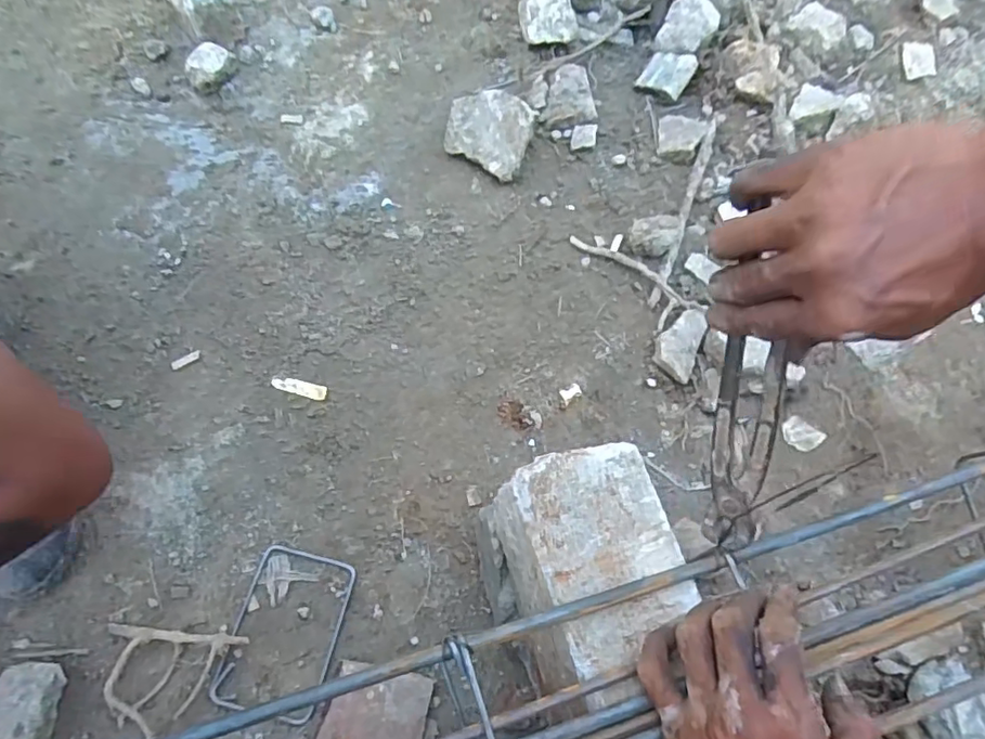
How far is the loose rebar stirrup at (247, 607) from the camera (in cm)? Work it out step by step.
Edge pixels: (298, 549), (240, 711)
Real size ≈ 15.8 cm
Size in the image = √((298 − 240)² + (711 − 549)²) = 172 px
Focal length ≈ 620 px
Depth = focal length × real size ÷ size in the image = 620 × 15.8 ÷ 172 = 57.0 cm
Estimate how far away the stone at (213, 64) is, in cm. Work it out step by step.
Edge pixels: (226, 48), (192, 86)
Real size ≈ 6.4 cm
Size in the image = √((226 − 192)² + (86 − 48)²) = 51 px
Depth = focal length × real size ÷ size in the image = 620 × 6.4 ÷ 51 = 77.8 cm
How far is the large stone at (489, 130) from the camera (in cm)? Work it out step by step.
Edge pixels: (449, 113), (528, 145)
Real size ≈ 10.6 cm
Size in the image = √((528 − 449)² + (145 − 113)²) = 85 px
Depth = focal length × real size ÷ size in the image = 620 × 10.6 ÷ 85 = 77.3 cm
